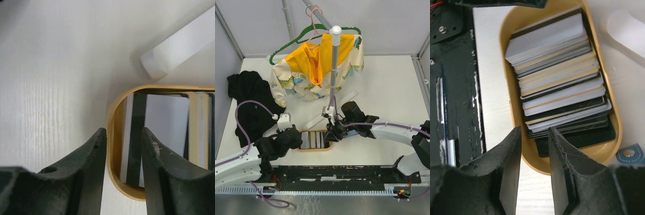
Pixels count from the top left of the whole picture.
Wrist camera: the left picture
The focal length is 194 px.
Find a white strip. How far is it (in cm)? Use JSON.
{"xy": [201, 36], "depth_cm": 19.8}
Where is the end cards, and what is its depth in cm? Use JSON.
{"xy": [136, 134], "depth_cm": 17.3}
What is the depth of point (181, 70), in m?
0.215
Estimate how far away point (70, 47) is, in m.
0.189
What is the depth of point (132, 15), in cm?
20.0
